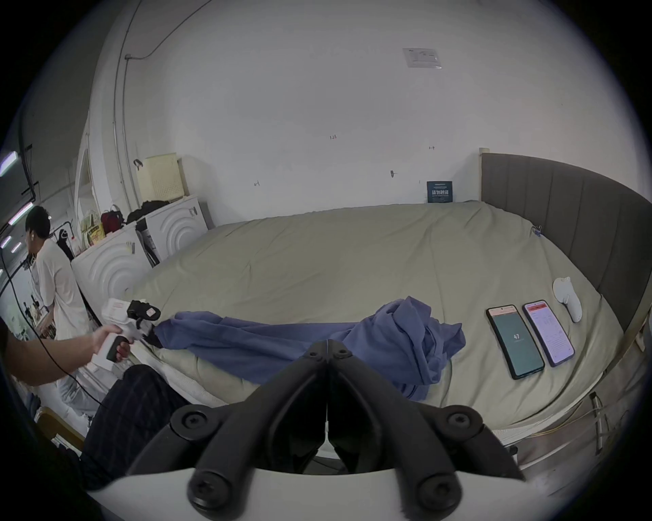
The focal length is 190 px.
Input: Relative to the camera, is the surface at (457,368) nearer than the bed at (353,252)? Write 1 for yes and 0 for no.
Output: 1
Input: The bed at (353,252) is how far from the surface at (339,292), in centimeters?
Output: About 19.0 cm.
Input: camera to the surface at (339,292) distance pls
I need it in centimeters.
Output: The surface at (339,292) sits about 45.1 cm away.
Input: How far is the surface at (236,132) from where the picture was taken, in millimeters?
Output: Close to 1165 mm.
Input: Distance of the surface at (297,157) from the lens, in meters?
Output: That's 1.179 m.
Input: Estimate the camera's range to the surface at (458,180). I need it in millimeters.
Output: Maybe 980 mm.
